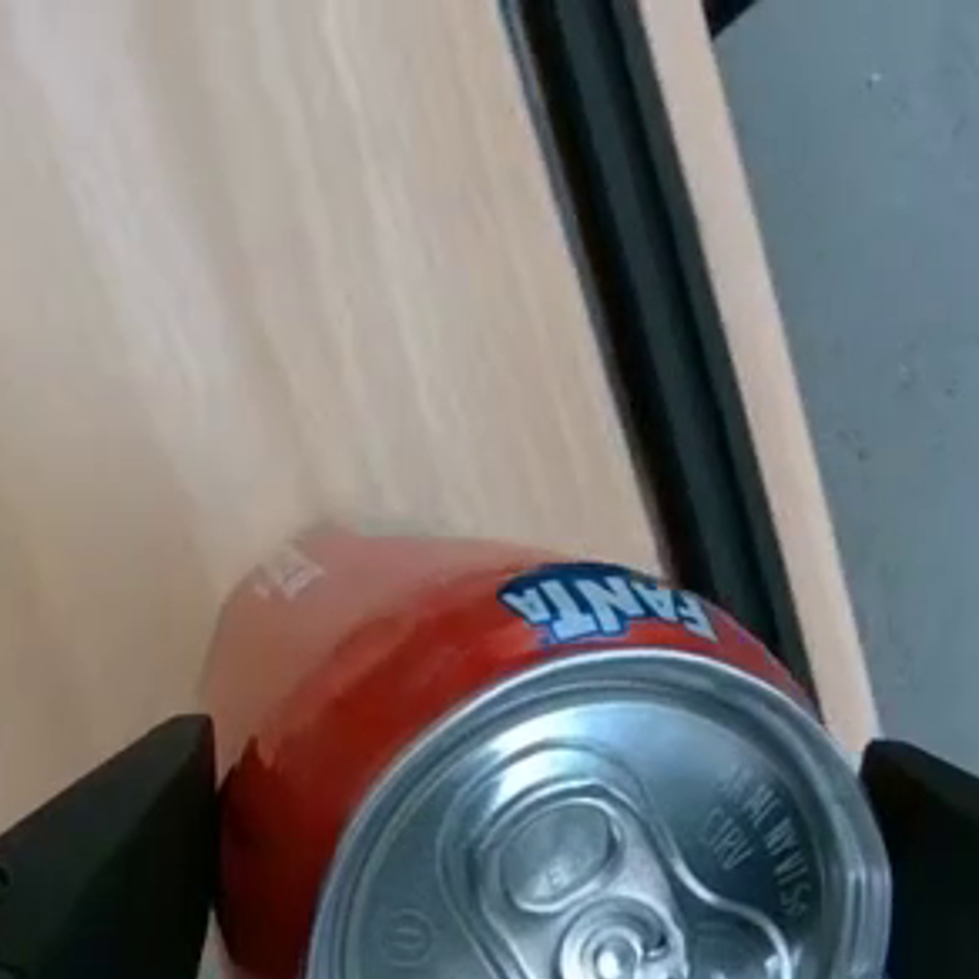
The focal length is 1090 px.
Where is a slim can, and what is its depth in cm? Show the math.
Location: (558, 870)
Endpoints: (222, 865), (886, 865)
Size in pixels = 886 - 222 = 664 px
Physical size: about 5.8 cm
Depth = focal length * physical size / size in pixels = 1090 * 5.8 / 664 = 9.5 cm
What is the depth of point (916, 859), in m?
0.092
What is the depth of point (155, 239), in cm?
19.8
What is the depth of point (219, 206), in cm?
20.0
